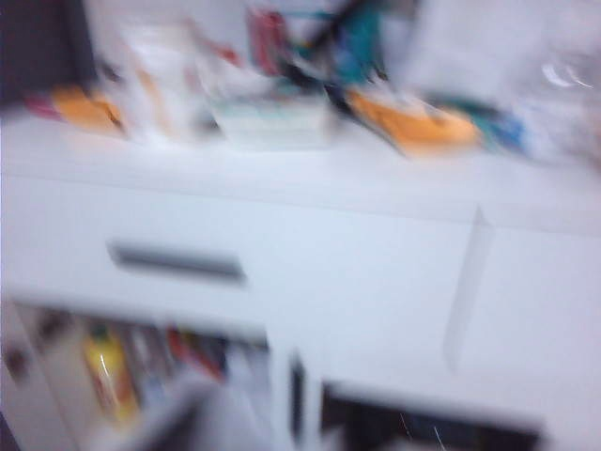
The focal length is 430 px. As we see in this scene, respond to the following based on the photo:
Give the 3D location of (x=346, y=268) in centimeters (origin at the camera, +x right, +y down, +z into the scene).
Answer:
(3.9, 4.3, 41.9)

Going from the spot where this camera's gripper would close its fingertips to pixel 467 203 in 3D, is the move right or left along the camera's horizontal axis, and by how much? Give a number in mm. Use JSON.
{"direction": "right", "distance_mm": 141}

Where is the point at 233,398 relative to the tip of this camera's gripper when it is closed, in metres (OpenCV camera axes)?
(-0.136, 0.311, 0.760)

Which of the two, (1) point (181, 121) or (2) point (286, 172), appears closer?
(2) point (286, 172)

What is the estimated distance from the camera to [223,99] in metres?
0.447

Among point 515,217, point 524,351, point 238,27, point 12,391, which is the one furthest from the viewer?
point 238,27

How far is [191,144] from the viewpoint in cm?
46.2

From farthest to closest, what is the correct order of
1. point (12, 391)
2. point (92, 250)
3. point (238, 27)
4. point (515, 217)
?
point (238, 27) → point (12, 391) → point (92, 250) → point (515, 217)

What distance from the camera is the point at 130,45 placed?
1.410 ft

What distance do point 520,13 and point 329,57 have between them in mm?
272

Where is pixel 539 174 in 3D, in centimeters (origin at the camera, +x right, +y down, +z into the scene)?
(21.3, -4.5, 39.2)

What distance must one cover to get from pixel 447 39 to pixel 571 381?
0.391m

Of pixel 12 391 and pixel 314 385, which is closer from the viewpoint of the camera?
pixel 314 385

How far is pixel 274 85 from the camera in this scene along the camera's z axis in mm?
505

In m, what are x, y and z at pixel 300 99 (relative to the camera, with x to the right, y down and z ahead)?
(-0.006, -0.130, 0.444)

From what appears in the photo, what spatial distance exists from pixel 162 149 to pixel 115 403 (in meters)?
0.573

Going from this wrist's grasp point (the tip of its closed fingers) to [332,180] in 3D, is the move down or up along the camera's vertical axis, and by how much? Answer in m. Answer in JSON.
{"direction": "up", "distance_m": 0.076}

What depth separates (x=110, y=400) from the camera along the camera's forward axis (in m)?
0.793

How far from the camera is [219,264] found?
459 mm

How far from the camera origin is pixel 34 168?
452mm

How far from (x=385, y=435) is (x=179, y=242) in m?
0.345

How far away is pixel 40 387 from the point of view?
2.189 ft

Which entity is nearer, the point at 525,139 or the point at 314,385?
the point at 525,139

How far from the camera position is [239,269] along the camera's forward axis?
455 mm

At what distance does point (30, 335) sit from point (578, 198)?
70.9cm

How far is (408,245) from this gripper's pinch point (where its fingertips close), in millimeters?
308

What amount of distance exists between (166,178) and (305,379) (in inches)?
11.30
